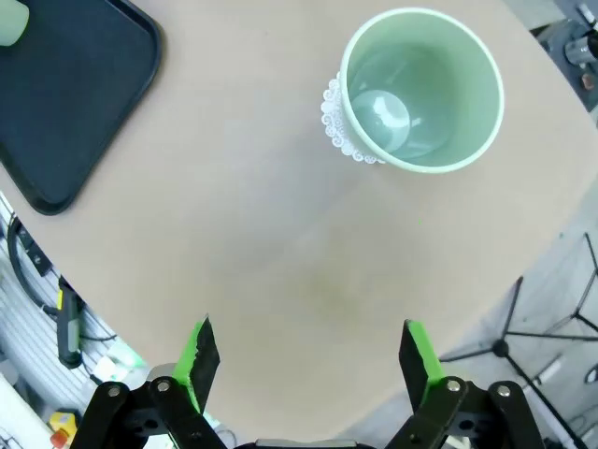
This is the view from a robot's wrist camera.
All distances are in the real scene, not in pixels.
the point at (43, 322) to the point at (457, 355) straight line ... 146.2 cm
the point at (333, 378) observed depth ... 36.4 cm
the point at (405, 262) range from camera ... 33.0 cm
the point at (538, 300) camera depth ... 122.5 cm
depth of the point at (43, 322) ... 55.0 cm
